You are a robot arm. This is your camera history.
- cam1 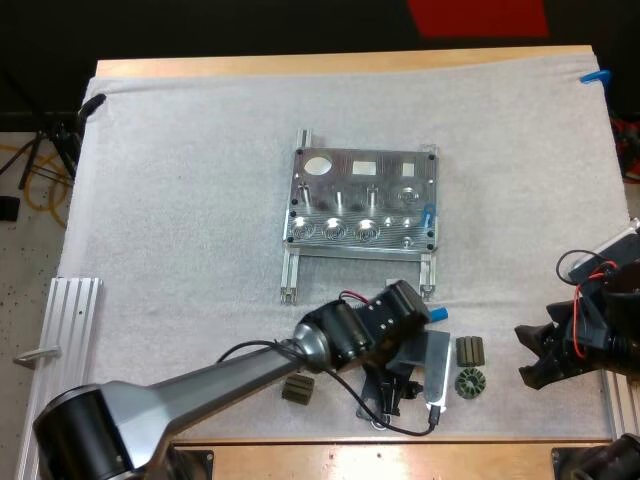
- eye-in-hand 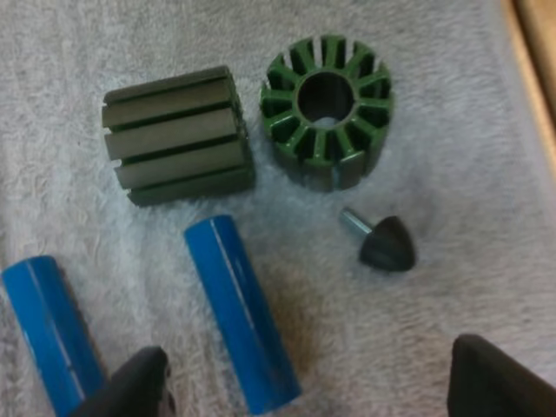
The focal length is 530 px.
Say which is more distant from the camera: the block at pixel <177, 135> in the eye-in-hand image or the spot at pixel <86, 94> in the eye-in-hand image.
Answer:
the spot at pixel <86, 94> in the eye-in-hand image
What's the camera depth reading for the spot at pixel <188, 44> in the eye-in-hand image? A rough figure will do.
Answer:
21 centimetres
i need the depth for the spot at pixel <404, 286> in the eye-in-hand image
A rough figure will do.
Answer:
18 centimetres
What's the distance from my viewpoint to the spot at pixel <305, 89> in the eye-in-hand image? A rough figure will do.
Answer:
16 centimetres
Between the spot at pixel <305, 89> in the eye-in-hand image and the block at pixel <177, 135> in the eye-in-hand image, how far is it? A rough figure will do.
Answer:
4 centimetres
